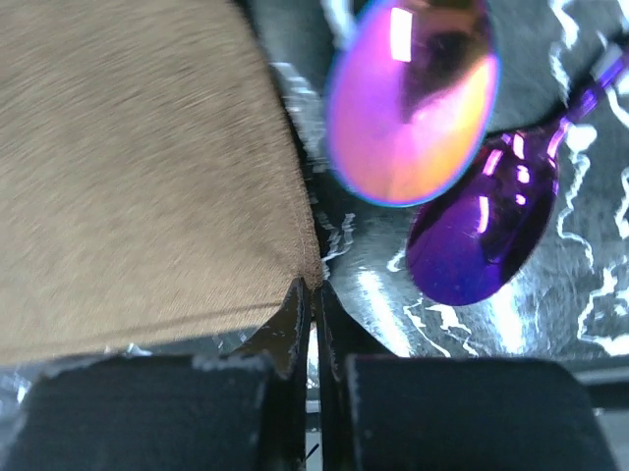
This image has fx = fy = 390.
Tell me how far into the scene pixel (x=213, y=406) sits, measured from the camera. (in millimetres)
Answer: 31 millimetres
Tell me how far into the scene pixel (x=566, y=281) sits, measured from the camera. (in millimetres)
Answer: 137 millimetres
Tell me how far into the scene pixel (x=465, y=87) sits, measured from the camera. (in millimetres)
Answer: 86 millimetres
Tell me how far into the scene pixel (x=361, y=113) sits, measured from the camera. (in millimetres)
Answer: 90 millimetres
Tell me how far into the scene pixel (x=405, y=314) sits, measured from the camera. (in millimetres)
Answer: 160 millimetres
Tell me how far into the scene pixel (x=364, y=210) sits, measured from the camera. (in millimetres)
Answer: 131 millimetres
